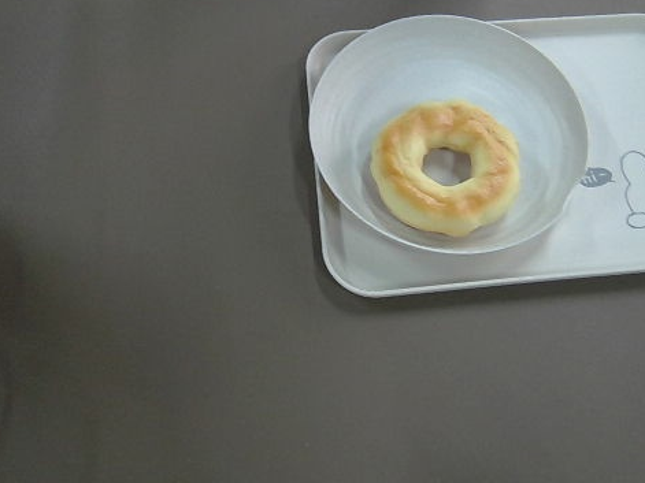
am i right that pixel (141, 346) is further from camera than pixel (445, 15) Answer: no
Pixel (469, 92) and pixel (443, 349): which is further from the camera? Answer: pixel (469, 92)
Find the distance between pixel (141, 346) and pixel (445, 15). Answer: 33 centimetres
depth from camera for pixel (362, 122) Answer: 47 centimetres
